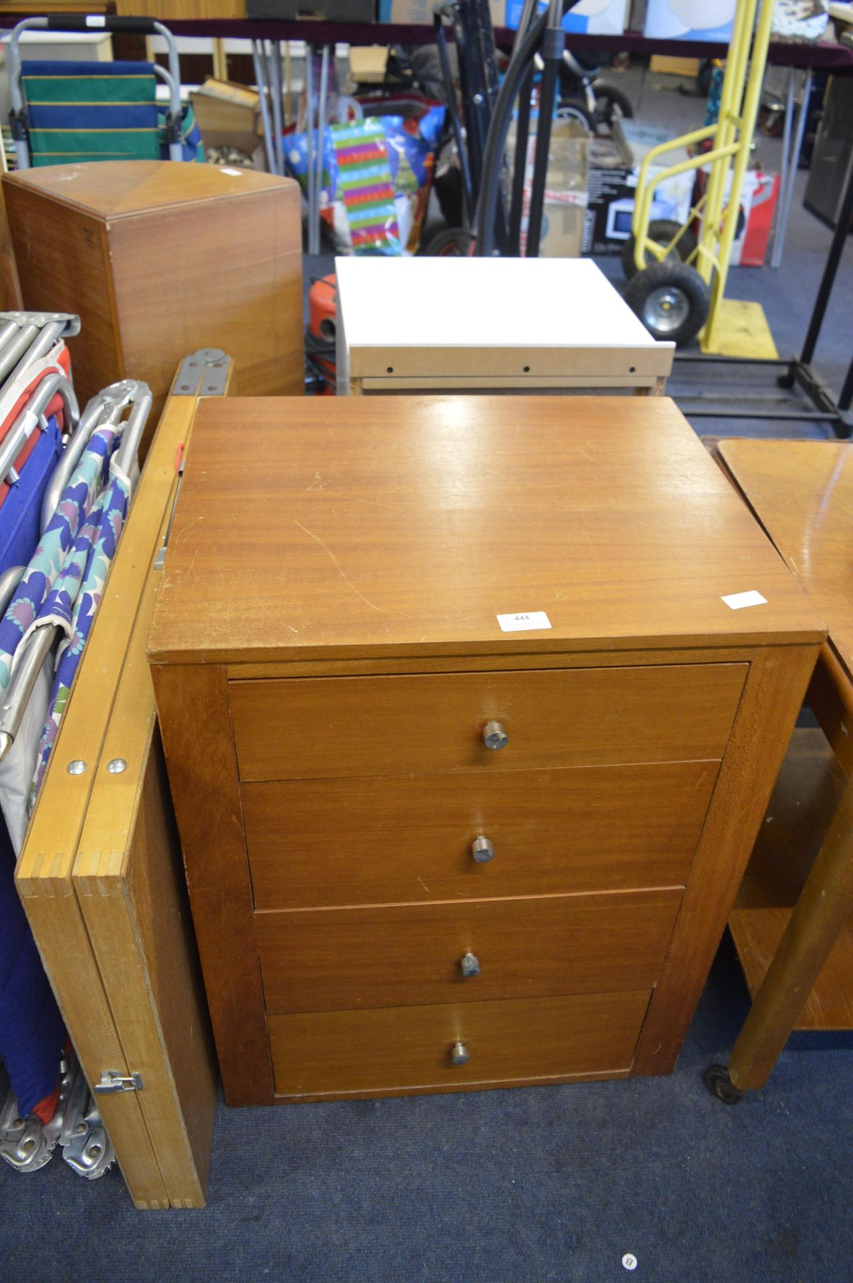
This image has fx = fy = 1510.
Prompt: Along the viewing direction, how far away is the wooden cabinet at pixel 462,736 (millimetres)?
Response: 1388 millimetres.

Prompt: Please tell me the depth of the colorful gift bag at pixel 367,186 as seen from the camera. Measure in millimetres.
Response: 3978 millimetres.

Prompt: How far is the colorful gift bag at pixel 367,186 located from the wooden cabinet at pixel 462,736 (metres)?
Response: 2.898 metres.

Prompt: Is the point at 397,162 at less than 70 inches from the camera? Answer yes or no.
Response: No.

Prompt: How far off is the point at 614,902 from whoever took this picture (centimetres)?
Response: 154.9 centimetres.

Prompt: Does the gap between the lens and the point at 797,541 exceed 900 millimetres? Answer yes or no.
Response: Yes.

